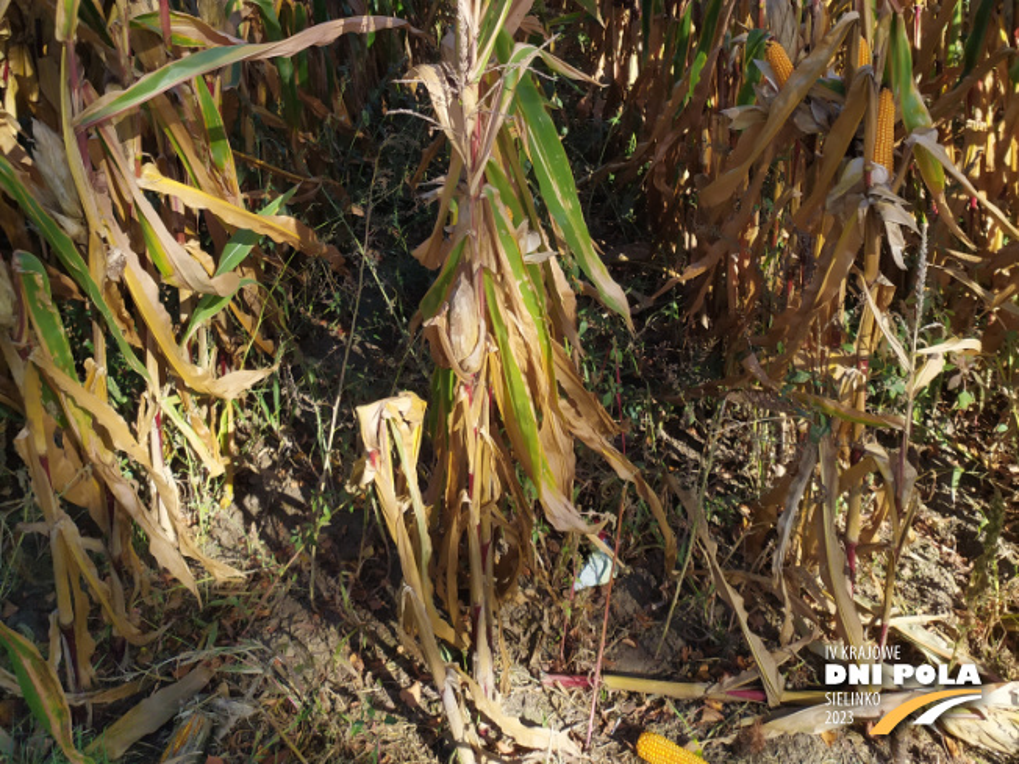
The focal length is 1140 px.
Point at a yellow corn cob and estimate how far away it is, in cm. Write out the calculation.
Pixel: (885, 130)
Opposite edges: (883, 166), (886, 88)
Span in the image = √((886 - 883)² + (166 - 88)²) = 78 px
Actual span ≈ 12.4 cm
Depth = focal length · actual span / span in the image = 1140 · 12.4 / 78 = 181.2 cm
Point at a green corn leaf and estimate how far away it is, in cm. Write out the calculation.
Pixel: (227, 60)
Opposite edges: (77, 116), (405, 22)
Span in the image = √((405 - 77)² + (116 - 22)²) = 341 px
Actual span ≈ 52.7 cm
Depth = focal length · actual span / span in the image = 1140 · 52.7 / 341 = 176.2 cm
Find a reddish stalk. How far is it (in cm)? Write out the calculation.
Pixel: (610, 571)
Opposite edges: (588, 746), (613, 342)
Span in the image = √((613 - 588)² + (746 - 342)²) = 405 px
Actual span ≈ 75.0 cm
Depth = focal length · actual span / span in the image = 1140 · 75.0 / 405 = 211.1 cm
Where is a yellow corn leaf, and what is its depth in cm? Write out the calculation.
Pixel: (732, 596)
Opposite edges: (671, 475), (780, 702)
Span in the image = √((780 - 671)² + (702 - 475)²) = 252 px
Actual span ≈ 46.0 cm
Depth = focal length · actual span / span in the image = 1140 · 46.0 / 252 = 208.1 cm
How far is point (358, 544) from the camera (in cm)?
239.4
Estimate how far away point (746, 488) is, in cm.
246.7
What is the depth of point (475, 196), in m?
1.74
